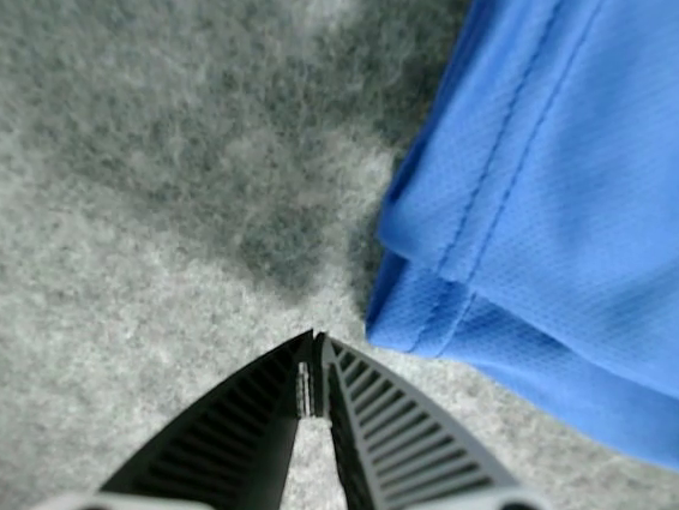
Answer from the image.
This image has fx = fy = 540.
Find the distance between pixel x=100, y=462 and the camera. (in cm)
15.0 cm
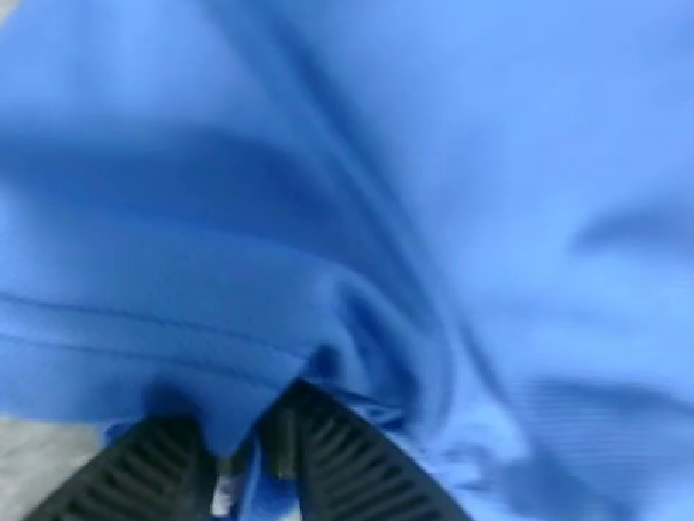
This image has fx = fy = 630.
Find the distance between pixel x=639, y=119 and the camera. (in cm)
15.2 cm
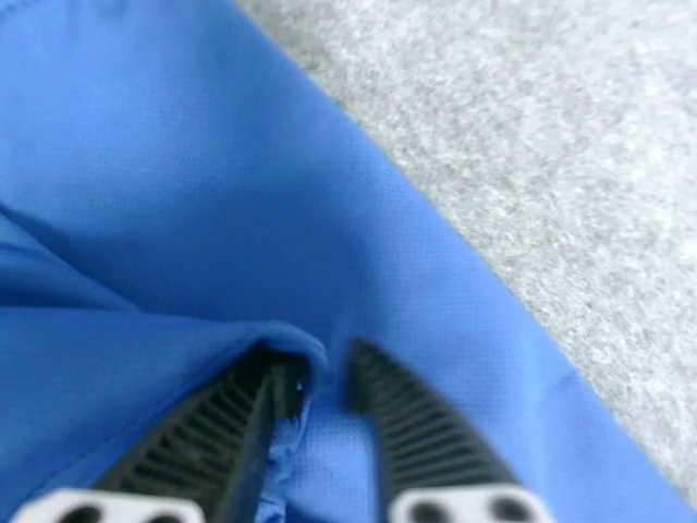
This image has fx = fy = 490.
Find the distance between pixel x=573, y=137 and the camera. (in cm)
18.0 cm
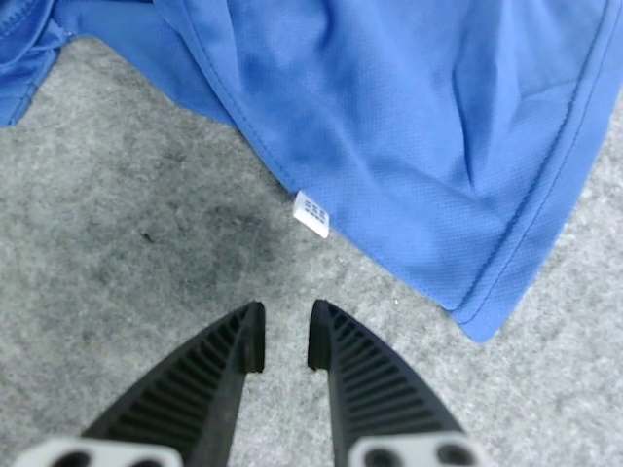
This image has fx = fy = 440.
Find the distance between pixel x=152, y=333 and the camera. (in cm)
16.0 cm
